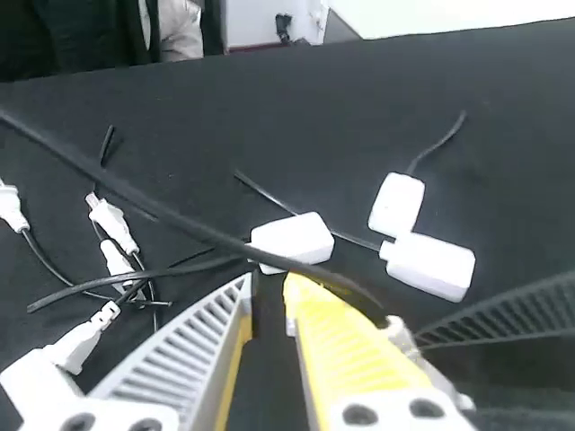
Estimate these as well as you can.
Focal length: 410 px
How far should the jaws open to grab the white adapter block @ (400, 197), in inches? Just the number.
1.2

